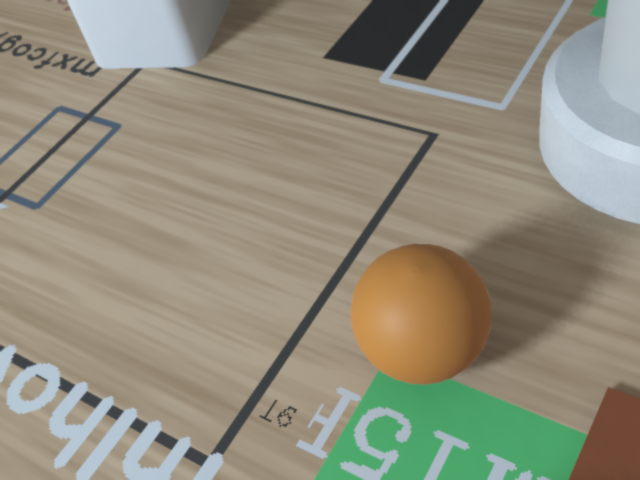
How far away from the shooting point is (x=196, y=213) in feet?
1.015

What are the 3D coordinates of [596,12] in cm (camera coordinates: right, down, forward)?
(12.8, -10.5, 35.2)

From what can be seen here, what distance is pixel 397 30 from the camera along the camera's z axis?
1.209 feet

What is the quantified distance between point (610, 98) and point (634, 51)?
0.023 meters

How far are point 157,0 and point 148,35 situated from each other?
0.022m

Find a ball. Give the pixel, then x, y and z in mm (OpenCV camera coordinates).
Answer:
[421, 313], at (28, 20, 212)

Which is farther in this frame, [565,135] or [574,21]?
[574,21]

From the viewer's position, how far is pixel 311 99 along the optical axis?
345 millimetres

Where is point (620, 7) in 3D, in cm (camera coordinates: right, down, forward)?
(9.4, -7.3, 23.8)

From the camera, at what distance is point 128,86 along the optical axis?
0.376m

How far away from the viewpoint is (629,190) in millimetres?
255

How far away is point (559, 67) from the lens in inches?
10.90

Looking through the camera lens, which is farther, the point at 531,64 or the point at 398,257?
the point at 531,64

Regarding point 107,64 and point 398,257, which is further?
point 107,64

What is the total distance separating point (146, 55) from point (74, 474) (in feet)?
0.704

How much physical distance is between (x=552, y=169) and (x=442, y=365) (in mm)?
104

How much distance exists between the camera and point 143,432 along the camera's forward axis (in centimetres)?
24.7

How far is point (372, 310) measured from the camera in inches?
8.62
